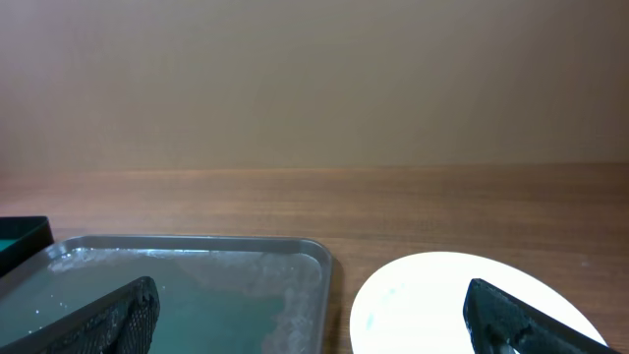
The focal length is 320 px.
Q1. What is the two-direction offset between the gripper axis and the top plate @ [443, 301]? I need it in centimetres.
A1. It's 12.8 cm to the right and 16.9 cm down in the gripper's frame.

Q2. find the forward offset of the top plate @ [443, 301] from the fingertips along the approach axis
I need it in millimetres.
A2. 160 mm more.

